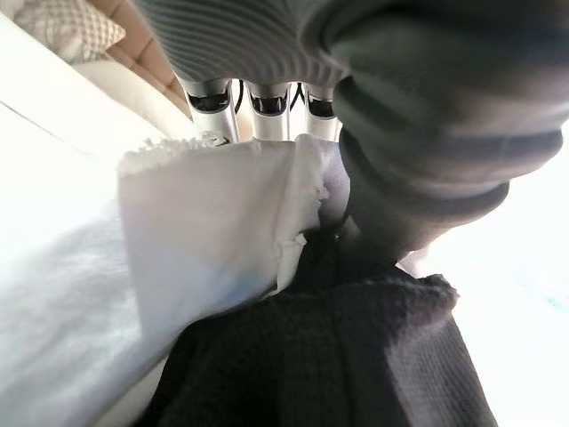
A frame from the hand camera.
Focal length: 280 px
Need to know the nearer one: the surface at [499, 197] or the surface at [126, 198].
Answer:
the surface at [499, 197]
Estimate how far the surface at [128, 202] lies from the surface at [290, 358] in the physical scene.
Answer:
~7.5 cm
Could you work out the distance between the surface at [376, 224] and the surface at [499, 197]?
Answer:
~2.7 cm
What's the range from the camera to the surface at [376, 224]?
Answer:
~7.5 cm
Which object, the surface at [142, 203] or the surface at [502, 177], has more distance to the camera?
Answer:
the surface at [142, 203]
